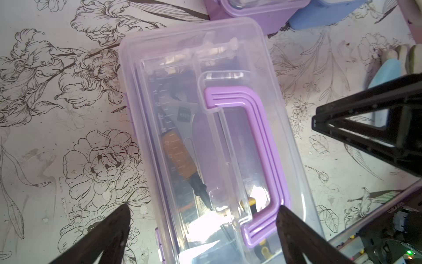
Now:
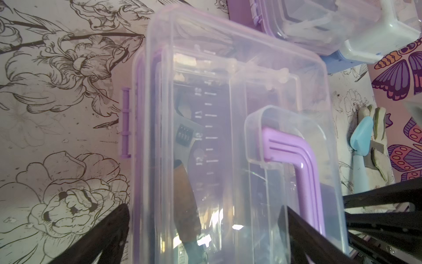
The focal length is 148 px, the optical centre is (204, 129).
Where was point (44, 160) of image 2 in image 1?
[86, 136]
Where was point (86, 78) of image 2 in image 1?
[102, 80]
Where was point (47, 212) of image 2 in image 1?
[92, 167]
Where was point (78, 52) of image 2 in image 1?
[95, 64]
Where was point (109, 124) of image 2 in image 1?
[121, 108]
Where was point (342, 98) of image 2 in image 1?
[355, 46]
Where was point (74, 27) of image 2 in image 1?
[90, 48]
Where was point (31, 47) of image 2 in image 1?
[69, 68]
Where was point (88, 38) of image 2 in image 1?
[99, 53]
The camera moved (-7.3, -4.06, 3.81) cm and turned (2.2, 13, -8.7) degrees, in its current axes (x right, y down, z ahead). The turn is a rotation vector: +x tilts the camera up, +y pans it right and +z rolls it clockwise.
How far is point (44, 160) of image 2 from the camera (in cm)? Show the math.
Same point in image 1: (86, 136)
Lens distortion: small
With the camera's turn undone = (86, 136) rotated by (-2.2, -13, 8.7) degrees = (17, 119)
Shift in y = 119 - 160 = -41 px
Pixels from centre = 119 - 129 = -10 px
Depth = (focal length * move down - pixels from centre * move ahead) / shift = (148 * (-4.06) - (-10) * 3.81) / (-41) = (-600.88 - (-38.1)) / (-41) = -562.78 / (-41) = 13.7 cm
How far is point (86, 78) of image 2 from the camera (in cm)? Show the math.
Same point in image 1: (102, 80)
Lens distortion: small
With the camera's turn undone = (102, 80) rotated by (-2.2, -13, 8.7) degrees = (55, 56)
Shift in x = 55 - 86 = -31 px
Pixels from centre = 55 - 204 = -149 px
Depth = (focal length * move right - pixels from centre * move ahead) / shift = (148 * (-7.3) - (-149) * 3.81) / (-31) = (-1080.4 - (-567.69)) / (-31) = -512.71 / (-31) = 16.5 cm
